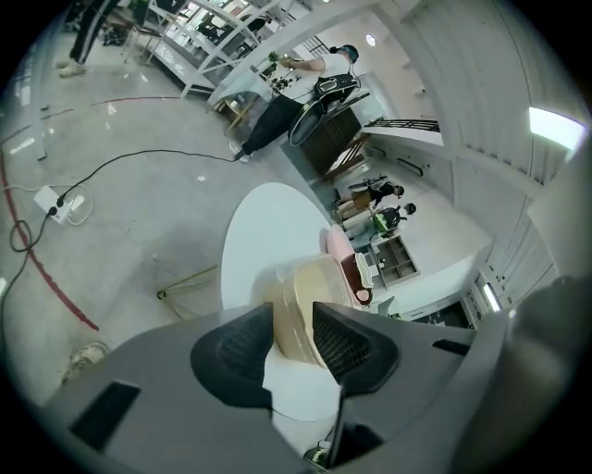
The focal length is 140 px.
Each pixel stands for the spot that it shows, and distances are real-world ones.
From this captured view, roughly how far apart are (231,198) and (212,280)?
0.70m

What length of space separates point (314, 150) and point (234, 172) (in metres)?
3.53

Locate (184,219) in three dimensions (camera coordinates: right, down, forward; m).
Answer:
(-0.654, -0.092, 0.703)

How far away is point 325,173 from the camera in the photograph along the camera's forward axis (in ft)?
13.86

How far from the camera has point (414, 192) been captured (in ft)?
9.80

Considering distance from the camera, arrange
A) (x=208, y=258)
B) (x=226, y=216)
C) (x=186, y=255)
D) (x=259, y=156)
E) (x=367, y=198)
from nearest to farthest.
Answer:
1. (x=186, y=255)
2. (x=208, y=258)
3. (x=226, y=216)
4. (x=259, y=156)
5. (x=367, y=198)

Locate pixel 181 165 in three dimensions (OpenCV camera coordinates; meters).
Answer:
(-0.822, -0.509, 0.791)

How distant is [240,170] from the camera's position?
1.36 m

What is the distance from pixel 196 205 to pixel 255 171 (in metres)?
0.99

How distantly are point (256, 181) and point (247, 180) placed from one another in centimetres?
14.3

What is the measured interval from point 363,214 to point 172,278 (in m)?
3.51

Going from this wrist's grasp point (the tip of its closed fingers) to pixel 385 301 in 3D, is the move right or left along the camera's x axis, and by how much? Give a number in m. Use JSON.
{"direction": "right", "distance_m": 1.330}

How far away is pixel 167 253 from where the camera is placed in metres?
0.56

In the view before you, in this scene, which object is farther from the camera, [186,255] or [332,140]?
[332,140]

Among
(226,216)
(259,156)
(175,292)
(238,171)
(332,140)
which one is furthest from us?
(332,140)

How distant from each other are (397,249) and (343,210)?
156.1 cm

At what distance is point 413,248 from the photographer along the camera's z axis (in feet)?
7.27

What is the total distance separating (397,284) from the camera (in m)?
2.04

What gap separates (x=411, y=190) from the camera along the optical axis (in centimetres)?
311.7

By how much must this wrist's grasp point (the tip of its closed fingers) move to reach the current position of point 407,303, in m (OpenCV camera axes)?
(2.372, 1.388, 2.223)

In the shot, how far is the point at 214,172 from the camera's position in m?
1.04

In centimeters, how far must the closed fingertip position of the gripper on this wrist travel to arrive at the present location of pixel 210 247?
85.4

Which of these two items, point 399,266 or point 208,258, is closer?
point 208,258

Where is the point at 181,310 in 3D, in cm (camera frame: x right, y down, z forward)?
(-54.9, 36.5, 52.1)

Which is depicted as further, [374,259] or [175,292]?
[374,259]

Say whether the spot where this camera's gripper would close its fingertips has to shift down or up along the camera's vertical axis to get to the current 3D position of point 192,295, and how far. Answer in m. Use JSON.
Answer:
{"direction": "down", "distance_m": 0.258}

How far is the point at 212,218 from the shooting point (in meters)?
0.87
